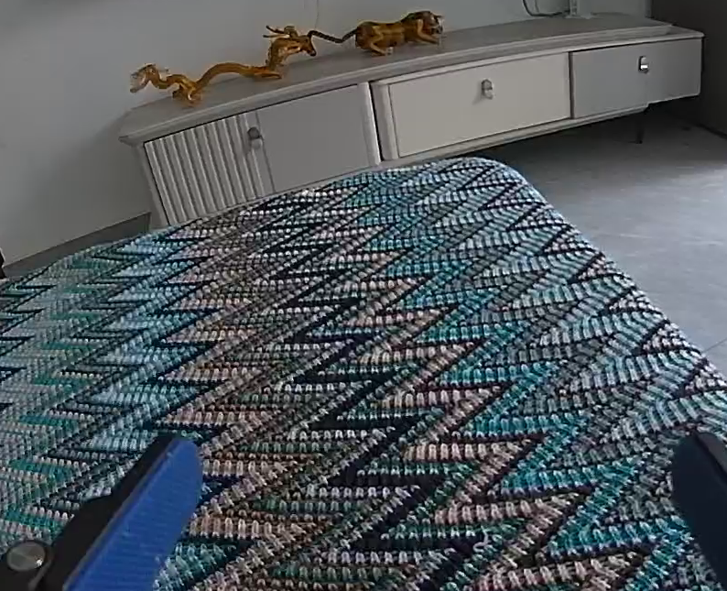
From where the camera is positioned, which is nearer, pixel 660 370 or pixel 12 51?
pixel 660 370

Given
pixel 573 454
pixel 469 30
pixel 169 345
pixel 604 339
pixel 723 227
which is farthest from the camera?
pixel 469 30

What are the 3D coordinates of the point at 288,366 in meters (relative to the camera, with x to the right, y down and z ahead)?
(-0.045, 0.043, 0.336)

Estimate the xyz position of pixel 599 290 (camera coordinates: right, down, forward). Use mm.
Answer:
(150, -3, 338)

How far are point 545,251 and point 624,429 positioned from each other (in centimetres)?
16.9

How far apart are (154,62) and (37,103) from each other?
0.374 meters

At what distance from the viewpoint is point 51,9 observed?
124.6cm

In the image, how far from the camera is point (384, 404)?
29.6 cm

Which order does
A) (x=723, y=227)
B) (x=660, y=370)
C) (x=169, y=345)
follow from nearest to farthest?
(x=660, y=370), (x=169, y=345), (x=723, y=227)

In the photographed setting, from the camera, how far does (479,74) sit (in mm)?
1420

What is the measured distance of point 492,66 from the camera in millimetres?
1415

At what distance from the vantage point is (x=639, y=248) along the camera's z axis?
1.182 meters

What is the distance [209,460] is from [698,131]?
6.623ft

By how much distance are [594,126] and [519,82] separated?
55.0 centimetres

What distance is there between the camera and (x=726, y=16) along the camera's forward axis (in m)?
1.393

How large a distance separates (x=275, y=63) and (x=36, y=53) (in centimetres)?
71.2

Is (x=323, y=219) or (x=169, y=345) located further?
(x=323, y=219)

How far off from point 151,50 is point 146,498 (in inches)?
62.22

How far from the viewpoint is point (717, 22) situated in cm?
144.0

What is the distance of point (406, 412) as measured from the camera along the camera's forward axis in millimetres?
288

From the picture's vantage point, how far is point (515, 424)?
0.876ft

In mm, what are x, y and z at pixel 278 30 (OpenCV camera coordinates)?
(-245, -706, 1393)

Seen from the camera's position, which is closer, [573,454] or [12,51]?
[573,454]
